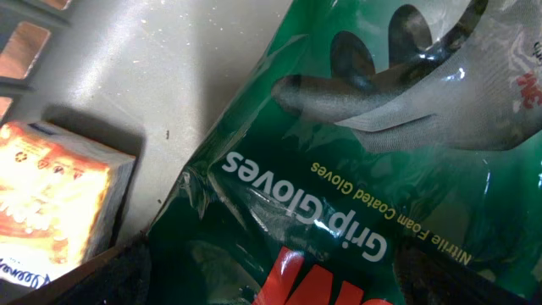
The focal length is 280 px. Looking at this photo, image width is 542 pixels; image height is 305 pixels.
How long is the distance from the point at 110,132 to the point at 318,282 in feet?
0.43

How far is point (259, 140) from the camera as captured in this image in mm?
88

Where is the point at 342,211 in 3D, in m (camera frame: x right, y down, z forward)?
(0.023, 0.020, 0.091)

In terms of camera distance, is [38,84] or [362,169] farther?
[38,84]

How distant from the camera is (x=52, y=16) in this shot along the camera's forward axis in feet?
0.41

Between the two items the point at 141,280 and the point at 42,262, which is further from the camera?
the point at 42,262

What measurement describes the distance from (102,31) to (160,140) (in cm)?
6.2

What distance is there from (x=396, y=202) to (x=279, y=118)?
49 millimetres

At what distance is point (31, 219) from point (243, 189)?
0.11 m

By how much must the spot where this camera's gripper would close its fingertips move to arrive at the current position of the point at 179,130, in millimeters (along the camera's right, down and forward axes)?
(-50, -45, 53)

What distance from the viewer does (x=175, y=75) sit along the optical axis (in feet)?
0.48

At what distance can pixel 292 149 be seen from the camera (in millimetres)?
91

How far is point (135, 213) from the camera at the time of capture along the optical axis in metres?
0.15

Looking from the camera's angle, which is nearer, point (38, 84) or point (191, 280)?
point (191, 280)

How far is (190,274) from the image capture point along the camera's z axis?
8.7cm

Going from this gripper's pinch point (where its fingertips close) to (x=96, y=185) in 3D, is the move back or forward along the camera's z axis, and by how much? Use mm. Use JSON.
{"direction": "forward", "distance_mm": 28}

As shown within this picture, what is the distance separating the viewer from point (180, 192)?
3.47 inches

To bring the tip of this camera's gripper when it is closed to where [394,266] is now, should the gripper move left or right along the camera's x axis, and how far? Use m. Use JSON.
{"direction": "right", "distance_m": 0.042}

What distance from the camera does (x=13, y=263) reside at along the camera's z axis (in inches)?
4.89

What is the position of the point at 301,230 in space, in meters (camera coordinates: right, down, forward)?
(0.009, 0.025, 0.088)

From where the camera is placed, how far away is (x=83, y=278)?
63 mm

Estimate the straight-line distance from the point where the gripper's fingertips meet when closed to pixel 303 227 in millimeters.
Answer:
16

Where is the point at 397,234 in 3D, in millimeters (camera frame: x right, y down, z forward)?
(42, 28, 93)

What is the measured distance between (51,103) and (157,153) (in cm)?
6.1

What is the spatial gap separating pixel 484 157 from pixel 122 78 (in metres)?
0.17
